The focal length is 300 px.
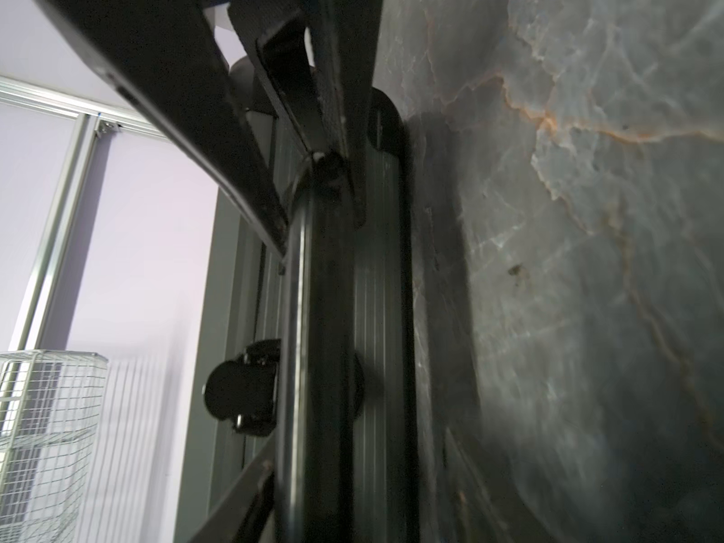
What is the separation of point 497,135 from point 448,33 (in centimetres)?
7.6

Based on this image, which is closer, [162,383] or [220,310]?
[220,310]

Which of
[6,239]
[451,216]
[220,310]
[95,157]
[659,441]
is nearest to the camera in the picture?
[659,441]

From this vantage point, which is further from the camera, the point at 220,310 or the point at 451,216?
the point at 451,216

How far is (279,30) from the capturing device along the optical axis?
0.092 metres

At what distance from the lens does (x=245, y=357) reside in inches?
4.25

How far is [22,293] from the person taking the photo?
0.518 m

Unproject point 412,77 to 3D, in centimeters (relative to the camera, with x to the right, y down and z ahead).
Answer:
(3.2, -11.4, 18.9)

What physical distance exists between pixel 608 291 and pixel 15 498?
2.488 ft

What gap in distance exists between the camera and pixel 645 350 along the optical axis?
7.1 centimetres

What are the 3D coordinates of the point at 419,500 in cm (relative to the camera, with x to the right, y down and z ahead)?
(1.4, 5.1, 7.2)

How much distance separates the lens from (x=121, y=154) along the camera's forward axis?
643mm

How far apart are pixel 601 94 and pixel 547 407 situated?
0.284 ft

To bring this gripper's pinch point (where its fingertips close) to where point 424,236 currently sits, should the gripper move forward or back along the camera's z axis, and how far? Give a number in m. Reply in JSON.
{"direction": "forward", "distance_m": 0.064}

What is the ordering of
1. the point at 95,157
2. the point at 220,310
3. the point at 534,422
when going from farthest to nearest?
the point at 95,157 → the point at 220,310 → the point at 534,422

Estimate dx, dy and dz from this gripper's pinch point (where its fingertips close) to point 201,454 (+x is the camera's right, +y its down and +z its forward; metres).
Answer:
(-0.059, 0.013, 0.016)

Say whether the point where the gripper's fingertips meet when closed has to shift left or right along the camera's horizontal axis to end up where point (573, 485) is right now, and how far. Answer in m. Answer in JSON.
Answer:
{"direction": "right", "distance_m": 0.056}

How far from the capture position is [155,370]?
583 mm

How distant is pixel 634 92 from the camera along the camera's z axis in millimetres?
78

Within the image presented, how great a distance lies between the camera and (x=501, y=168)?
11.7cm

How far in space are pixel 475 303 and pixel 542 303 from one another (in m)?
0.029

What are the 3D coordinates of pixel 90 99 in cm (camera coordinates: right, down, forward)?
(-54.1, -32.0, 60.7)

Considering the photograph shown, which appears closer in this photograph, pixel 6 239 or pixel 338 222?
pixel 338 222

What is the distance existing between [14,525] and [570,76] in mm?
789

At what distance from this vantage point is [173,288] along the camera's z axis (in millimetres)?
626

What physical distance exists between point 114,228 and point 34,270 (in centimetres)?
13.5

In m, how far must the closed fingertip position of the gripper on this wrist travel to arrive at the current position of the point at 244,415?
0.041
